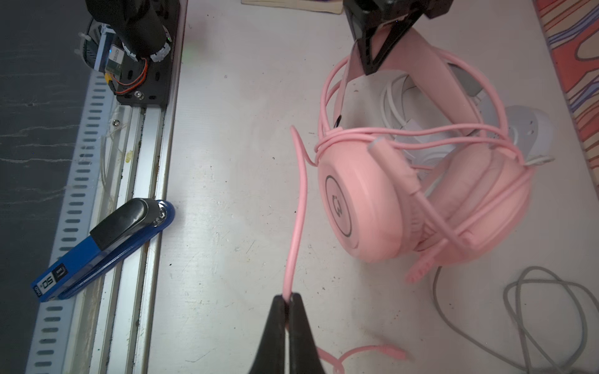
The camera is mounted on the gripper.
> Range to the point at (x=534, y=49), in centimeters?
The point at (x=534, y=49) is at a depth of 41.8 centimeters.
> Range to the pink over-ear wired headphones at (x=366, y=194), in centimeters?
The pink over-ear wired headphones at (x=366, y=194) is at a depth of 13.8 centimeters.
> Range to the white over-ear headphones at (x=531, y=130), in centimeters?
The white over-ear headphones at (x=531, y=130) is at a depth of 26.3 centimeters.
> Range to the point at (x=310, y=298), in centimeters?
The point at (x=310, y=298) is at a depth of 28.4 centimeters.
